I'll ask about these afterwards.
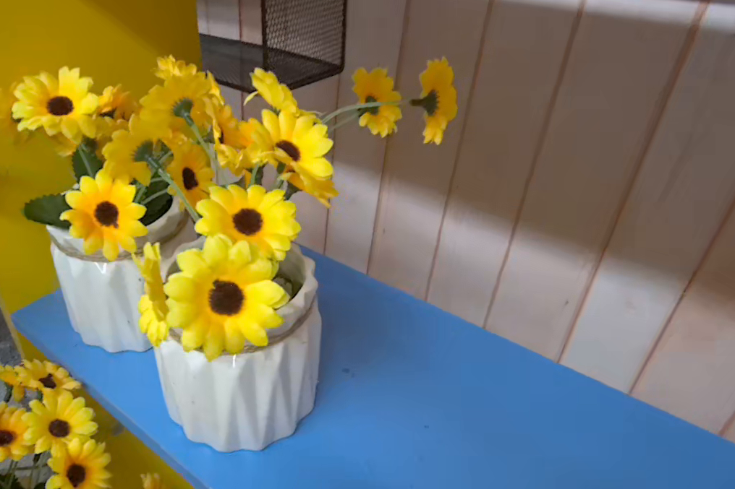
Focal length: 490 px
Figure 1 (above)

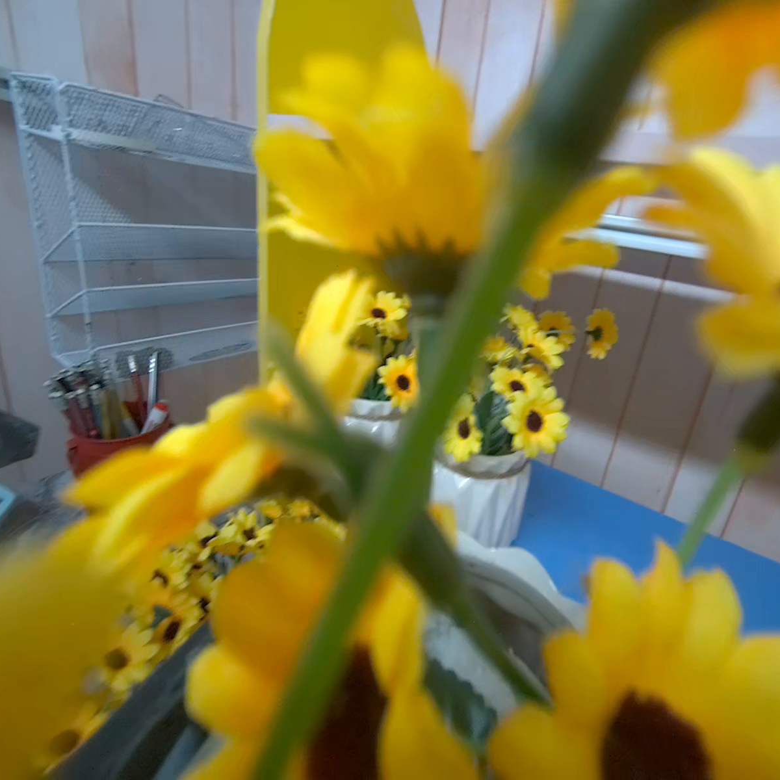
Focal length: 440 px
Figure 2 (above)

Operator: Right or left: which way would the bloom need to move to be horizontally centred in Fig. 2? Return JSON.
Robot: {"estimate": "left"}
